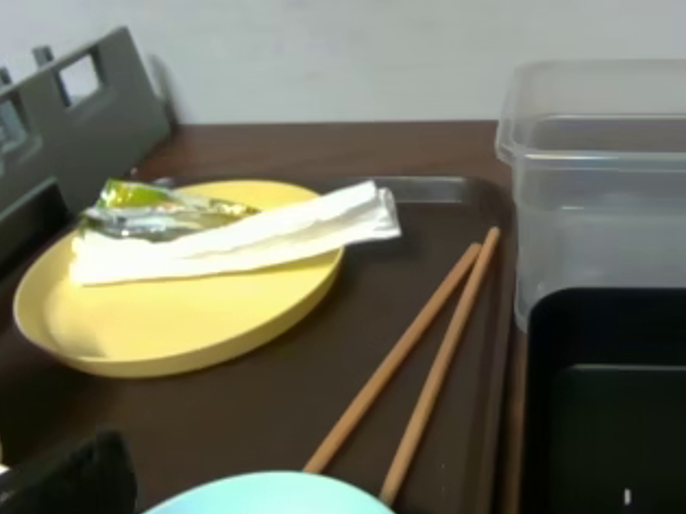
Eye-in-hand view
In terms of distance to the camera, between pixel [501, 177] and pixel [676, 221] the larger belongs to pixel [501, 177].
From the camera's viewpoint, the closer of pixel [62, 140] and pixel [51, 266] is pixel [51, 266].
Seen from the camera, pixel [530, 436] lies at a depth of 29.5 cm.
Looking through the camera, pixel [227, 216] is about 46.2 cm away.
